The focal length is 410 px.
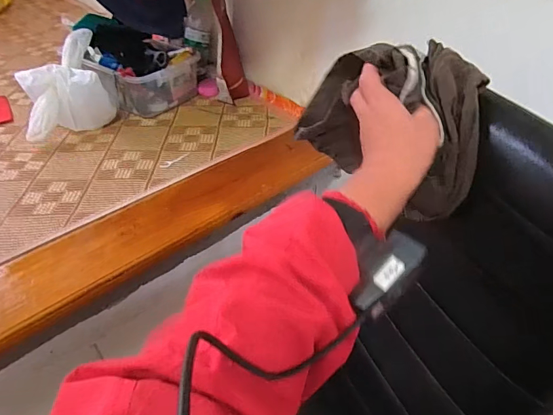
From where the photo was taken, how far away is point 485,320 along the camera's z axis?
425 mm

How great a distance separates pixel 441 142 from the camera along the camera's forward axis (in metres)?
0.38

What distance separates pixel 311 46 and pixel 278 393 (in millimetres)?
741

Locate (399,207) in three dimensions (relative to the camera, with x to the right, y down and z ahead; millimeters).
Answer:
(108, 0, 354)

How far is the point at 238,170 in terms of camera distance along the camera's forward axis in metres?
0.79

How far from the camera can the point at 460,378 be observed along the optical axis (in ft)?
1.48

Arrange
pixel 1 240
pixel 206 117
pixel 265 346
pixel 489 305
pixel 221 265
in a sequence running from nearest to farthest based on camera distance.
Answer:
pixel 265 346
pixel 221 265
pixel 489 305
pixel 1 240
pixel 206 117

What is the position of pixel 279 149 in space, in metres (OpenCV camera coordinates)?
(0.007, -0.117, 0.835)

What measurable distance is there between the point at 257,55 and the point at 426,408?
815 mm

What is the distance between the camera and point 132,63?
3.033ft

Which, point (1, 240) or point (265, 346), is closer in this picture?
point (265, 346)

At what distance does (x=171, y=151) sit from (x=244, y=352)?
0.65m

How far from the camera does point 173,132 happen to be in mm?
892

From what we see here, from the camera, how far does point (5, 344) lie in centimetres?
52.5

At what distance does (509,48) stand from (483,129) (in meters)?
0.28

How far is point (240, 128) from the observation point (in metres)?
0.91

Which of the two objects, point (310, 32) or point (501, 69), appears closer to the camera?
point (501, 69)

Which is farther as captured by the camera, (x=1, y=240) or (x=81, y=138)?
(x=81, y=138)

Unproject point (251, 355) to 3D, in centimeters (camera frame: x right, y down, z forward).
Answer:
(-1.6, 9.4, 25.6)

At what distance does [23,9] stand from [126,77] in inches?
34.54

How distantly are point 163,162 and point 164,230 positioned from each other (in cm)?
19.9

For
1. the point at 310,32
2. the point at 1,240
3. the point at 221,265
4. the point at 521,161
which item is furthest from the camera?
the point at 310,32

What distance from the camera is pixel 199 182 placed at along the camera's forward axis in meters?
0.76
